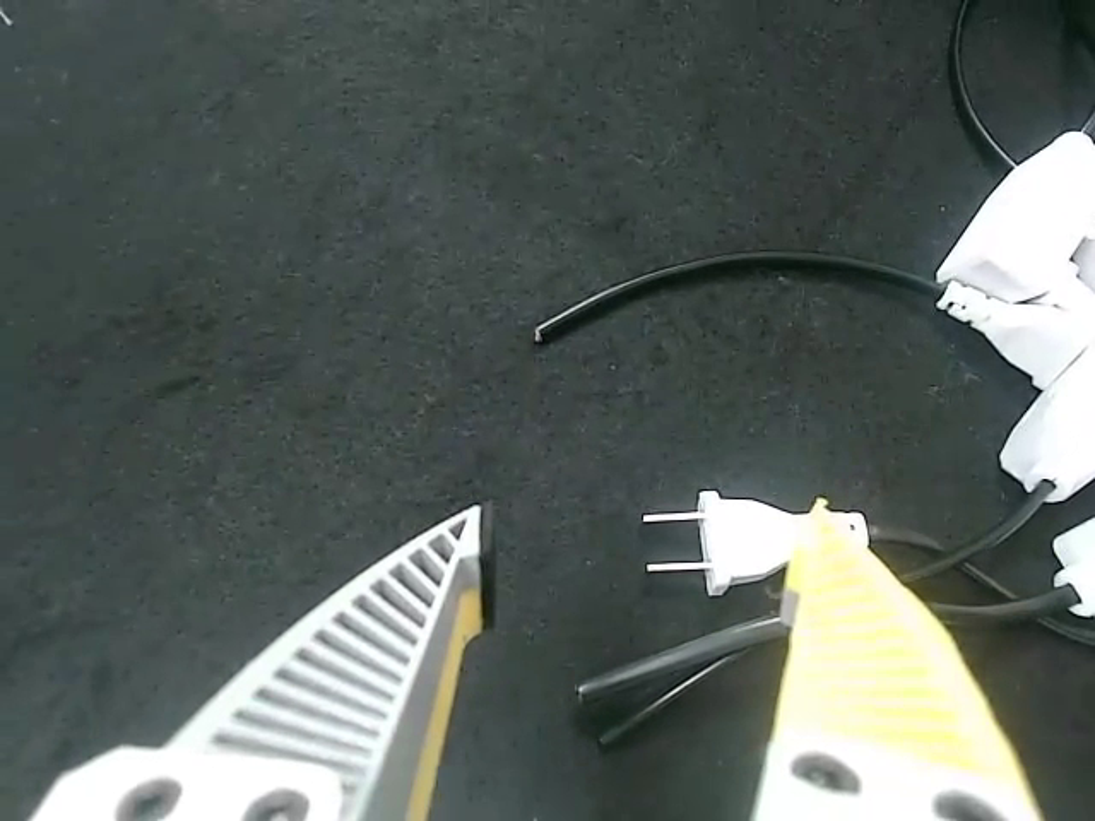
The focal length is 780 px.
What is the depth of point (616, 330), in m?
0.220
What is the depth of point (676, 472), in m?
0.203
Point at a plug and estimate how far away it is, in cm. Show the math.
Location: (746, 537)
Edge pixels: (705, 583), (729, 500)
Size in pixels = sqrt((729 - 705)^2 + (583 - 500)^2) = 86 px
True size: about 2.1 cm
Distance = focal length * true size / size in pixels = 780 * 2.1 / 86 = 19.0 cm
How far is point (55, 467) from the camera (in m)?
0.186
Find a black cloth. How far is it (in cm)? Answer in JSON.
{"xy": [295, 223], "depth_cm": 22.4}
